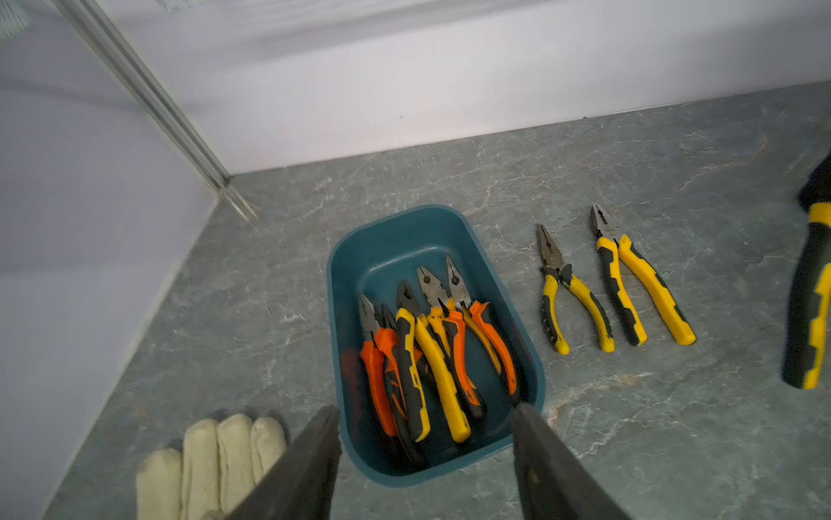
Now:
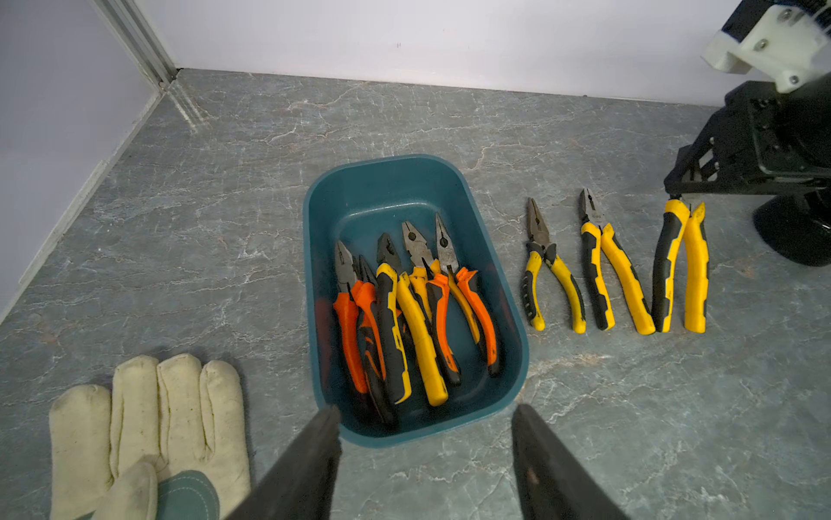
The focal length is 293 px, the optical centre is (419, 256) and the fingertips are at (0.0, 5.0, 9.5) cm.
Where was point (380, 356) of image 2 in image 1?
[402, 397]
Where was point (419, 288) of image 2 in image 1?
[437, 327]
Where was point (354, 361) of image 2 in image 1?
[382, 405]
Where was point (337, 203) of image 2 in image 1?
[357, 261]
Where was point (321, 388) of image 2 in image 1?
[348, 432]
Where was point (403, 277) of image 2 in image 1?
[420, 319]
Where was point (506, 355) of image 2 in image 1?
[527, 383]
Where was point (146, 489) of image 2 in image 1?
out of view
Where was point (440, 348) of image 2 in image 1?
[460, 383]
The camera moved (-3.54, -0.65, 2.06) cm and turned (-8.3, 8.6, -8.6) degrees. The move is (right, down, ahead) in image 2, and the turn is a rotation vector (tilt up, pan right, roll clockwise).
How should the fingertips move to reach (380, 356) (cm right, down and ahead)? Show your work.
Same point in image 1: (402, 397)
Lens distortion: small
Corrected for the turn = (402, 397) rotated by (8.3, -8.6, 8.6) degrees = (342, 343)
Disparity in x = 342 − 380 = -38 px
Pixels from centre = 342 − 419 = -77 px
Depth = (focal length × move right − pixels from centre × move ahead) / disparity = (293 × (-3.54) − (-77) × 2.06) / (-38) = (-1037.22 − (-158.62)) / (-38) = -878.6 / (-38) = 23.1 cm
Right of the camera ≈ -3.1 cm
Down from the camera ≈ 7.4 cm
Offset = (right, down, depth) − fingertips = (-3.1, 7.4, 23.1) − (0.0, 5.0, 9.5) = (-3.1, 2.4, 13.6) cm
Between the fingers? no
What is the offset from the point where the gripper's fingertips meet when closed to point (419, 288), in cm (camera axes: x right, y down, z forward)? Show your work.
Same point in image 1: (437, 327)
Lens distortion: small
Corrected for the turn = (437, 327) rotated by (8.3, -8.6, 8.6) degrees = (386, 282)
Disparity in x = 386 − 419 = -33 px
Pixels from centre = 386 − 419 = -33 px
Depth = (focal length × move right − pixels from centre × move ahead) / disparity = (293 × (-3.54) − (-33) × 2.06) / (-33) = (-1037.22 − (-67.98)) / (-33) = -969.24 / (-33) = 29.4 cm
Right of the camera ≈ 0.0 cm
Down from the camera ≈ 3.0 cm
Offset = (right, down, depth) − fingertips = (0.0, 3.0, 29.4) − (0.0, 5.0, 9.5) = (0.0, -2.0, 19.9) cm
Between the fingers? no
